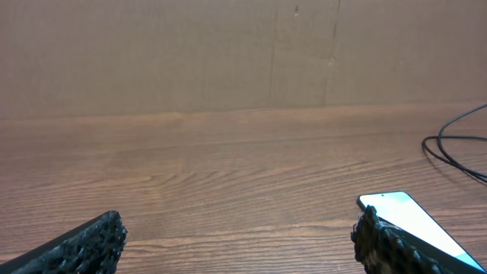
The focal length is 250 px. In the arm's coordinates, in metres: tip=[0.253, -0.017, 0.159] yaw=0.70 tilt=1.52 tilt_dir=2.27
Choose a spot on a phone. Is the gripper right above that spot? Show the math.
Phone: at (403, 217)
Where the gripper would land: below the image
Offset right in the image: about 0.208 m
Offset up in the image: about 0.157 m
Image right, in the arm's axes = (cos(yaw), sin(yaw)) = (cos(0.70), sin(0.70)) = (0.765, 0.644)
Image up, in the arm's axes = (-sin(yaw), cos(yaw)) = (-0.644, 0.765)
Move = offset right * image right + offset up * image up = 0.208 * (0.765, 0.644) + 0.157 * (-0.644, 0.765) = (0.058, 0.254) m
New position = tip + move = (0.253, -0.017) + (0.058, 0.254) = (0.311, 0.237) m
Length of the move = sqrt(0.058^2 + 0.254^2) = 0.261 m
Lined up (within 0.02 m)? 0.261 >= 0.02, so no
